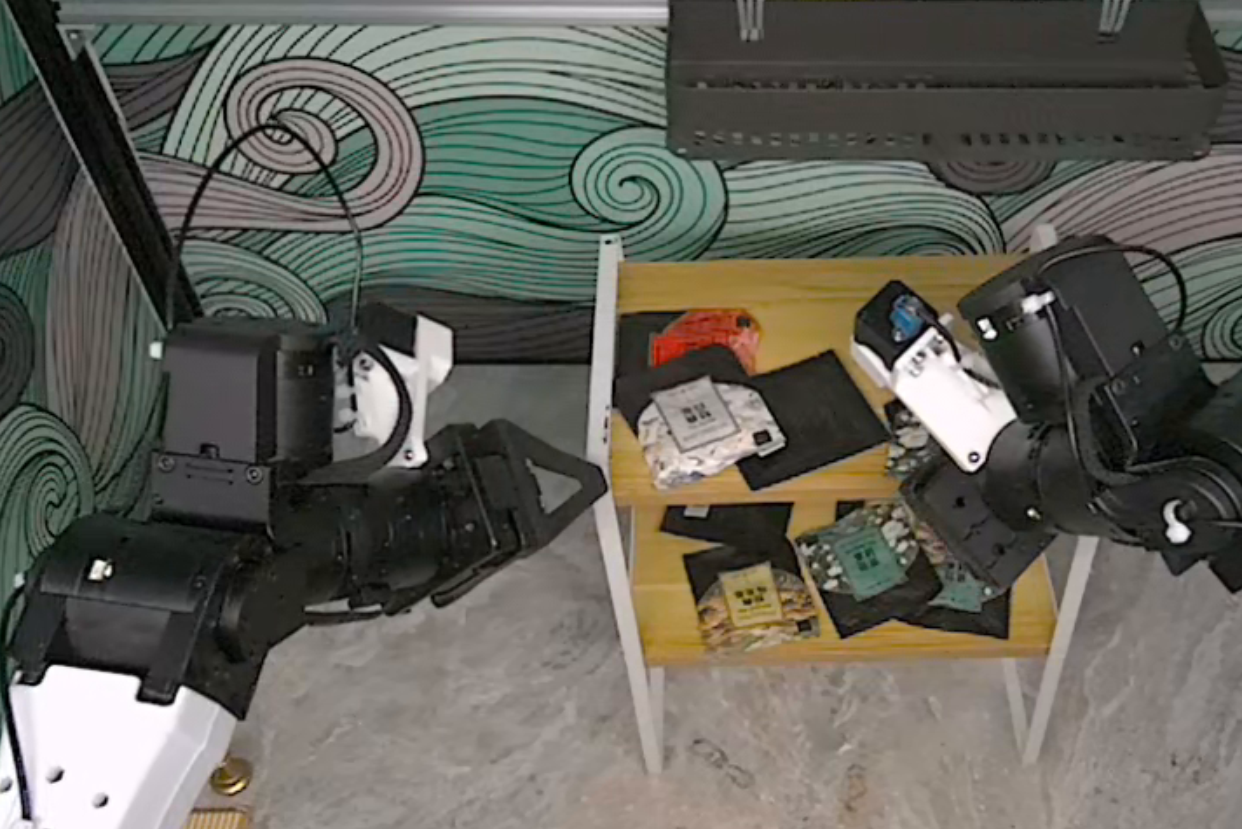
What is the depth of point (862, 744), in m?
0.98
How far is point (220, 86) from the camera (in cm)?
105.1
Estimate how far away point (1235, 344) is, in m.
1.28
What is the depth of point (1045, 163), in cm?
112.0
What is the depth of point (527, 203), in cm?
114.8
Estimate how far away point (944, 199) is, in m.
1.15
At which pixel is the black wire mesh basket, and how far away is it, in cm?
(768, 77), 97.1 cm
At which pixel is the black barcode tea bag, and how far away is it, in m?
(743, 543), 0.901 m
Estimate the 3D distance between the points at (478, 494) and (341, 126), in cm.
63.0
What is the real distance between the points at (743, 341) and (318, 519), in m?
0.31
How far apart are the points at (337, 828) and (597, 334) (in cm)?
44.3
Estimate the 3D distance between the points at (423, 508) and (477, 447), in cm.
3.7
